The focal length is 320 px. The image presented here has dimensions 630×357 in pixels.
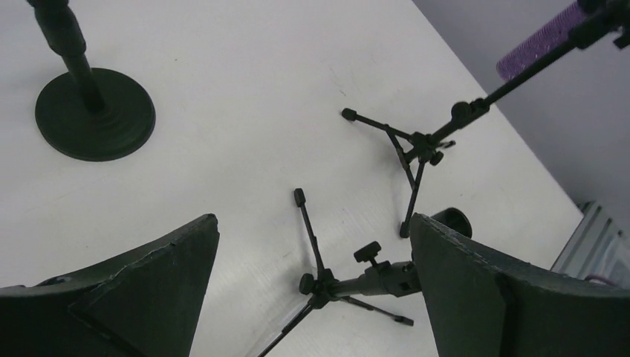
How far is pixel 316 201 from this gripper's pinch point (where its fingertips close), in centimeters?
26.0

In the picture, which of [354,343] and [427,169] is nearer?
[354,343]

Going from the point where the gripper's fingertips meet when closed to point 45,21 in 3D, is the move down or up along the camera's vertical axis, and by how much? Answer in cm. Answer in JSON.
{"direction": "up", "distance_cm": 13.2}

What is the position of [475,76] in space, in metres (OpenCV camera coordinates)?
(0.318, -0.214, 0.650)

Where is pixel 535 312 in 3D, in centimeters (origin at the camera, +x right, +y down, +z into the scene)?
(4.4, 2.6, 6.5)

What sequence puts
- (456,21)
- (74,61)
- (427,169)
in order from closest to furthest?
1. (74,61)
2. (427,169)
3. (456,21)

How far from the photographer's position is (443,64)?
0.598 meters

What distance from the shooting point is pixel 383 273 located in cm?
22.8

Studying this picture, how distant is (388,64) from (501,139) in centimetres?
24.9

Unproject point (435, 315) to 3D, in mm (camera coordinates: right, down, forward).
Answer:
(43, 49, 118)

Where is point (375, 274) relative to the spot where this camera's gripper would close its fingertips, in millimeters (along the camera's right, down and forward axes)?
(43, 49, 88)

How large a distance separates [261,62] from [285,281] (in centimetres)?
29.9

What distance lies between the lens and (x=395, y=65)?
1.808 ft

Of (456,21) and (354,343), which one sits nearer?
(354,343)

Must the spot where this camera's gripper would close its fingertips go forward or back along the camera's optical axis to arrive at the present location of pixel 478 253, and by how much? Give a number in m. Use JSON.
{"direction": "back", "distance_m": 0.054}

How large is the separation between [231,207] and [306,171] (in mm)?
107

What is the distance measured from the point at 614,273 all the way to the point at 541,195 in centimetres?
18.8

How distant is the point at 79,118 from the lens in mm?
327

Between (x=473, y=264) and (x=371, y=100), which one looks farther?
(x=371, y=100)

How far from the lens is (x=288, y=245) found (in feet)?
1.237

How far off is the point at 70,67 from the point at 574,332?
35.8 cm

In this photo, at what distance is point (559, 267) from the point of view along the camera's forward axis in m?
0.522

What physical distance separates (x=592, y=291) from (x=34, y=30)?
51.6 cm

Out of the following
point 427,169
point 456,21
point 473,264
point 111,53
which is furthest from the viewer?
point 456,21

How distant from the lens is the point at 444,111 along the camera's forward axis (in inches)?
21.82

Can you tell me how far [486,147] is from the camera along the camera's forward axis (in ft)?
1.837

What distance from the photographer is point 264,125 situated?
42.2 cm
